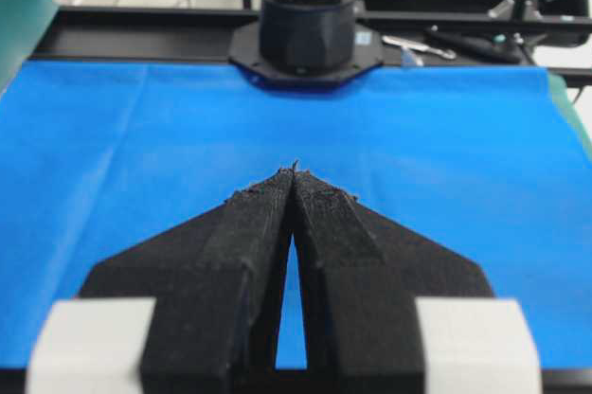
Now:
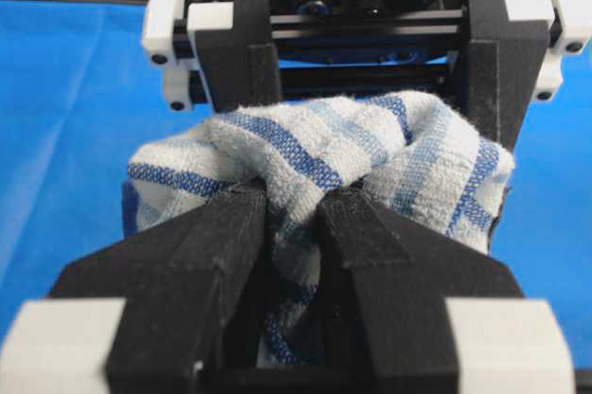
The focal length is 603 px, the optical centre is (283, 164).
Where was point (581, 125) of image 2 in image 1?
[540, 143]
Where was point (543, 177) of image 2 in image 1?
[508, 178]
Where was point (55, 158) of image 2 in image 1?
[110, 169]
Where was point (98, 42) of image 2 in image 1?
[142, 91]
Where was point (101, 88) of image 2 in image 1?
[146, 122]
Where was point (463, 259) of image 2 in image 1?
on the gripper
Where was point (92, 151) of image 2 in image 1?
[140, 163]
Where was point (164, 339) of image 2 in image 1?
on the gripper
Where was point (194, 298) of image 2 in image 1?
on the gripper
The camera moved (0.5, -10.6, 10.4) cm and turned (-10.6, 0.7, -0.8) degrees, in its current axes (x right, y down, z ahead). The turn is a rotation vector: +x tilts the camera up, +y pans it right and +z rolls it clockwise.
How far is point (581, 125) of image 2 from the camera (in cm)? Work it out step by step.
Match in image 1: (540, 143)
Lens distortion: small
Without the rotation = (540, 143) rotated by (10.6, -0.7, 0.8) degrees = (538, 33)
Disparity in y = 33 - 125 = -92 px
Pixels from centre = 33 - 164 = -131 px
Depth = (focal length * move down - pixels from centre * move ahead) / disparity = (603 * (-10.6) - (-131) * 10.4) / (-92) = (-6391.8 - (-1362.4)) / (-92) = -5029.4 / (-92) = 54.7 cm
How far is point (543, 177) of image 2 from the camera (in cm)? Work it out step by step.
Match in image 1: (508, 178)
Lens distortion: small
Without the rotation = (508, 178) rotated by (10.6, -0.7, 0.8) degrees = (503, 69)
Disparity in y = 69 - 177 = -108 px
Pixels from centre = 69 - 164 = -95 px
Depth = (focal length * move down - pixels from centre * move ahead) / disparity = (603 * (-10.6) - (-95) * 10.4) / (-108) = (-6391.8 - (-988)) / (-108) = -5403.8 / (-108) = 50.0 cm
